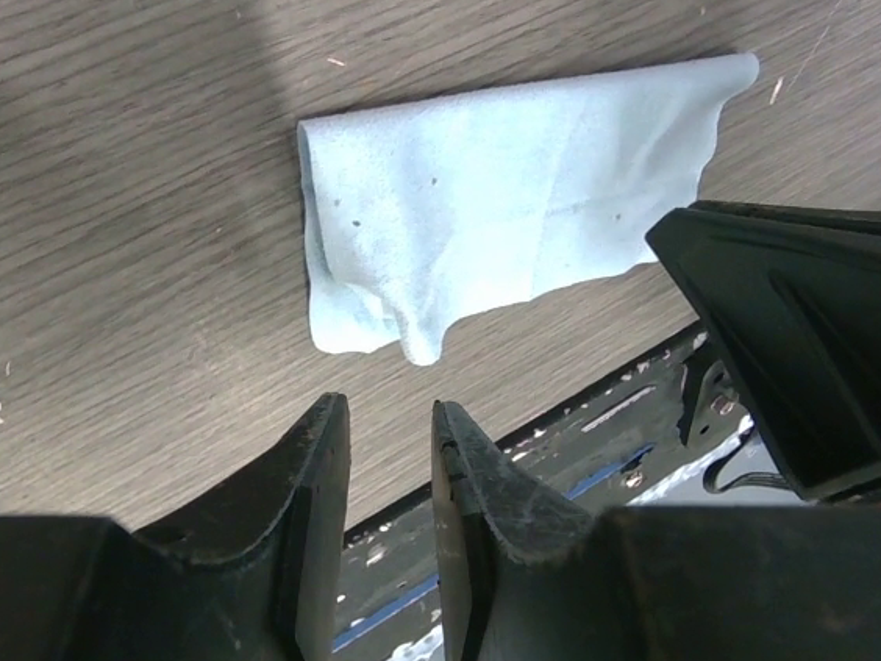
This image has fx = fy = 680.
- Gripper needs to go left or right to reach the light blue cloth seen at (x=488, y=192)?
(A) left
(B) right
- B
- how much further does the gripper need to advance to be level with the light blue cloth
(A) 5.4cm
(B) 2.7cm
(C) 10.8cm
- A
